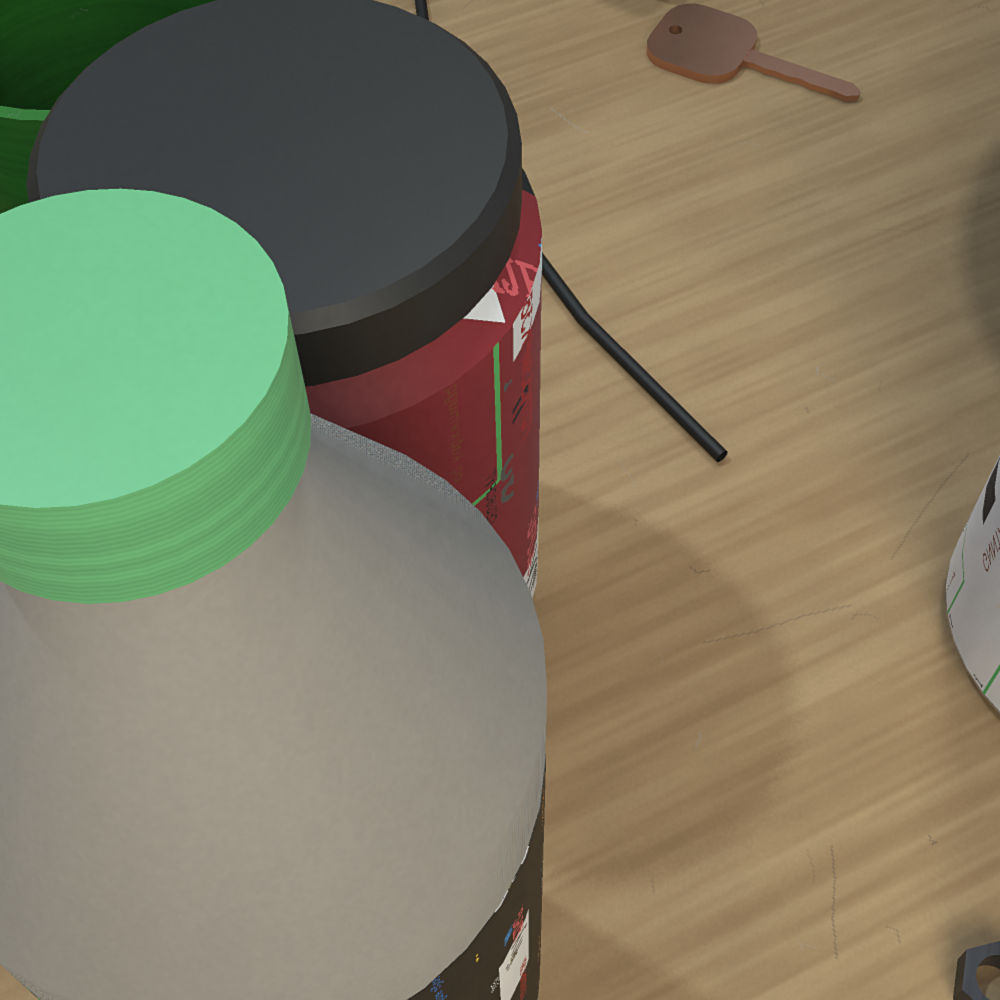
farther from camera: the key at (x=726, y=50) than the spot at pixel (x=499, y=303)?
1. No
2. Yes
2. Yes
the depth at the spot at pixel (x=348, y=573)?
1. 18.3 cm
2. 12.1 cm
2. 12.1 cm
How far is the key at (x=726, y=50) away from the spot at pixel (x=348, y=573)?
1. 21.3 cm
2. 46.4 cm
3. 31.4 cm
3. 31.4 cm
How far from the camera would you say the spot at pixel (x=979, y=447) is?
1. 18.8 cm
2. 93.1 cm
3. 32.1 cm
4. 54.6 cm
3. 32.1 cm
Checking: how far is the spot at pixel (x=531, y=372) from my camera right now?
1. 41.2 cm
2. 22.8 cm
2. 22.8 cm
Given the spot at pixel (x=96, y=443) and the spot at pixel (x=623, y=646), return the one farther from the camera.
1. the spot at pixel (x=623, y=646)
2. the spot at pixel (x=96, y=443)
1. the spot at pixel (x=623, y=646)
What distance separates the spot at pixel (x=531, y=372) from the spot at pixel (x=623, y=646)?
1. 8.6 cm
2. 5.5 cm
1. 8.6 cm
